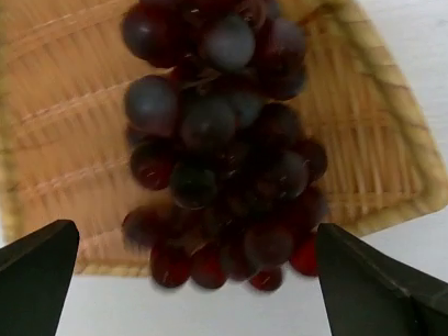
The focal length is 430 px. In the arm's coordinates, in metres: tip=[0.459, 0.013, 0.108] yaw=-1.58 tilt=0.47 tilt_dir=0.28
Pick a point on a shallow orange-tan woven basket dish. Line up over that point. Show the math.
Shallow orange-tan woven basket dish: pixel (42, 80)
Where the gripper would land: (212, 179)
Error right in the picture ≈ -0.093 m
Error up in the picture ≈ 0.033 m
Picture right, in the arm's axes = (cos(yaw), sin(yaw)) = (cos(-1.58), sin(-1.58)) = (-0.009, -1.000)
Picture up, in the arm's axes = (-sin(yaw), cos(yaw)) = (1.000, -0.009)
Move = error right * picture right + error up * picture up = -0.093 * (-0.009, -1.000) + 0.033 * (1.000, -0.009) = (0.034, 0.093) m
New position = tip + move = (0.459, 0.013) + (0.034, 0.093) = (0.493, 0.106) m
Length of the move = sqrt(0.034^2 + 0.093^2) = 0.099 m
Lined up already (within 0.02 m)? 0.099 >= 0.02, so no
